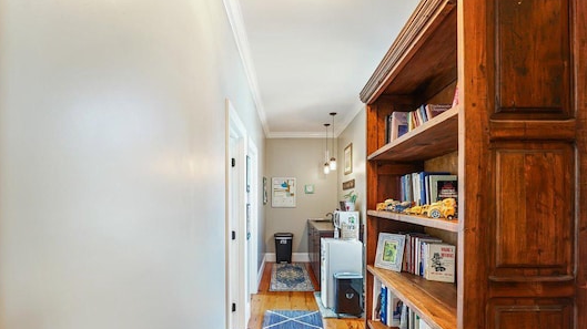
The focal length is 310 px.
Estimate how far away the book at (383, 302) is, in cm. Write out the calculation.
Edges: (383, 285), (383, 323)
Physical span ≈ 24.4 cm
Apparent span = 323 - 285 = 38 px
Depth = focal length · physical span / apparent span = 310 · 24.4 / 38 = 199.1 cm
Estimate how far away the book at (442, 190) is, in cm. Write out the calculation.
Edges: (427, 187), (457, 187)
Physical span ≈ 15.6 cm
Apparent span = 457 - 427 = 30 px
Depth = focal length · physical span / apparent span = 310 · 15.6 / 30 = 161.2 cm
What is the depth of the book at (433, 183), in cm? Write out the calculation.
Edges: (429, 172), (429, 203)
Physical span ≈ 16.9 cm
Apparent span = 203 - 172 = 31 px
Depth = focal length · physical span / apparent span = 310 · 16.9 / 31 = 169.0 cm
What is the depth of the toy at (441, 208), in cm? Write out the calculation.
Edges: (425, 208), (457, 208)
Physical span ≈ 12.7 cm
Apparent span = 457 - 425 = 32 px
Depth = focal length · physical span / apparent span = 310 · 12.7 / 32 = 123.0 cm
